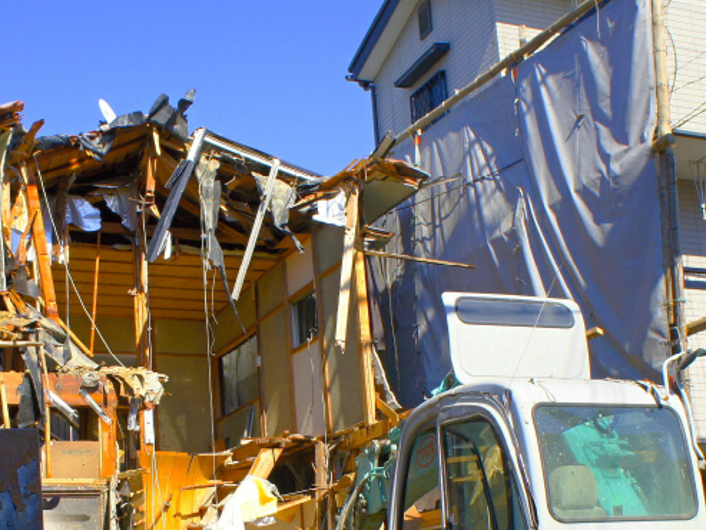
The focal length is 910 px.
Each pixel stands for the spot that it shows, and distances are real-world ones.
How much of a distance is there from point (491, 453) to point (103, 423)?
23.2 feet

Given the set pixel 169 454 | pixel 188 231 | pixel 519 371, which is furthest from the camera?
pixel 188 231

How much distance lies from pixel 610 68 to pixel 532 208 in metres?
2.07

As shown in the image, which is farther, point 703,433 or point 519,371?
point 703,433

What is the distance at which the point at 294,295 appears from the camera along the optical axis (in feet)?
50.1

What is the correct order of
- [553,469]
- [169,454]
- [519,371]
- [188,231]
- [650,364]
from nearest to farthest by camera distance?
[553,469] < [519,371] < [650,364] < [169,454] < [188,231]

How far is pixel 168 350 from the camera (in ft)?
64.4

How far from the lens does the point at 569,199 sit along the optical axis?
38.3ft

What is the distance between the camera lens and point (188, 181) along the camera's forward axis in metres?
13.9

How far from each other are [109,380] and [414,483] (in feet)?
19.5

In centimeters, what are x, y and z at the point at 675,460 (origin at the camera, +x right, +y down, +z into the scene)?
(217, 131, 622)

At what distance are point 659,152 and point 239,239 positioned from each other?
23.8 feet

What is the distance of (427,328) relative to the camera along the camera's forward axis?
1407 cm

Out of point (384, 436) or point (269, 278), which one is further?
point (269, 278)

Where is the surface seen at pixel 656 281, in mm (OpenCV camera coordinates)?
(3361, 183, 10240)

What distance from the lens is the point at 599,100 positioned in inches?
449

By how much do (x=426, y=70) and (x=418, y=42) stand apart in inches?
43.8

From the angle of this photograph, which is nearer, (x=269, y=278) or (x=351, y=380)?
(x=351, y=380)

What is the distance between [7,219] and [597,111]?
24.9 ft

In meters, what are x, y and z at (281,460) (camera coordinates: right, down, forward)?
(-1.10, 2.99, 13.97)

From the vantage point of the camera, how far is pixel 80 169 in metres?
13.5

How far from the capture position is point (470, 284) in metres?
13.4

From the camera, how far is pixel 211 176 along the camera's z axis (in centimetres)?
1346
